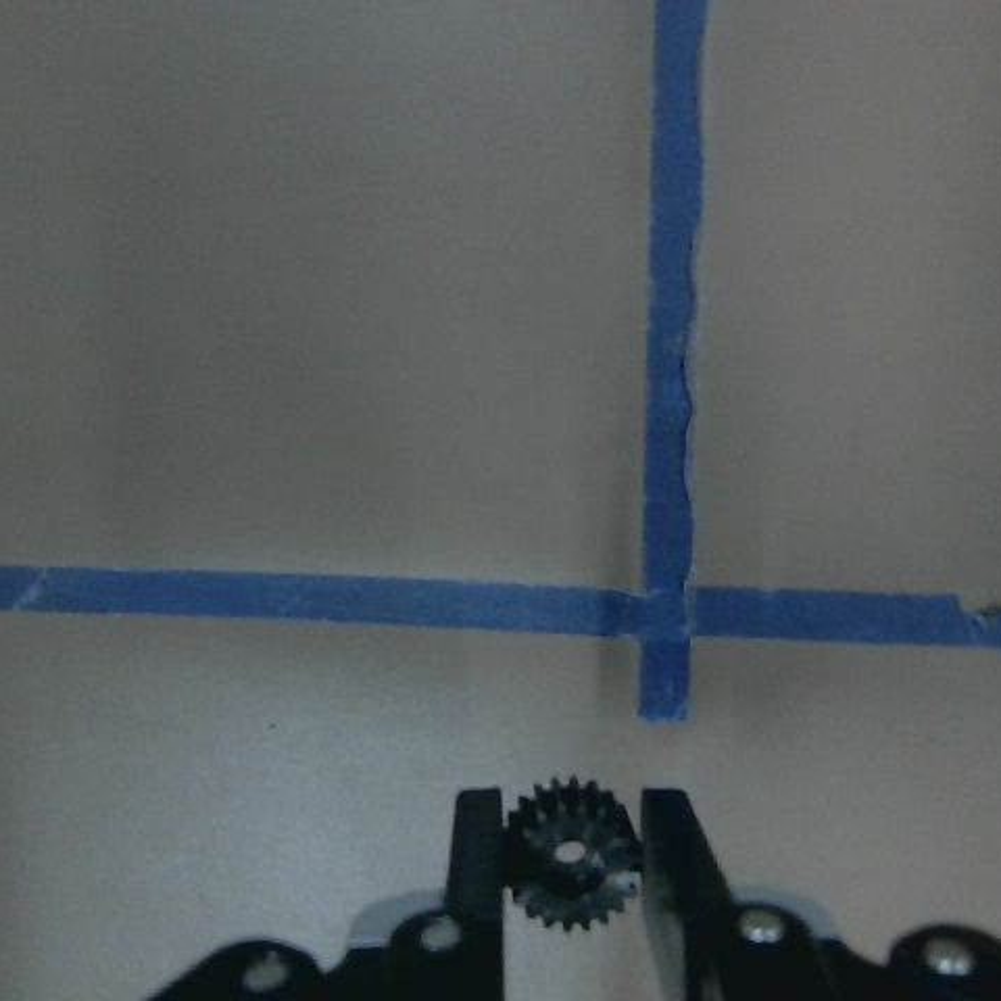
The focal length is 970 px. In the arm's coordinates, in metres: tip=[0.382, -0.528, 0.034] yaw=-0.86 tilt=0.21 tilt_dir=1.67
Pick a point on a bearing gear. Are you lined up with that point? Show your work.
Bearing gear: pixel (564, 845)
Spot straight below the gripper: (572, 849)
Error right in the image ≈ -0.001 m
Error up in the image ≈ 0.002 m
Image right, in the arm's axes = (cos(yaw), sin(yaw)) = (cos(-0.86), sin(-0.86)) = (0.652, -0.758)
Image up, in the arm's axes = (-sin(yaw), cos(yaw)) = (0.758, 0.652)
Move = error right × image right + error up × image up = -0.001 × (0.652, -0.758) + 0.002 × (0.758, 0.652) = (0.001, 0.002) m
Goal = tip + move = (0.382, -0.528) + (0.001, 0.002) = (0.383, -0.526) m
Length of the move = √(0.001² + 0.002²) = 0.002 m
Lined up (within 0.02 m)? 0.002 < 0.02, so yes
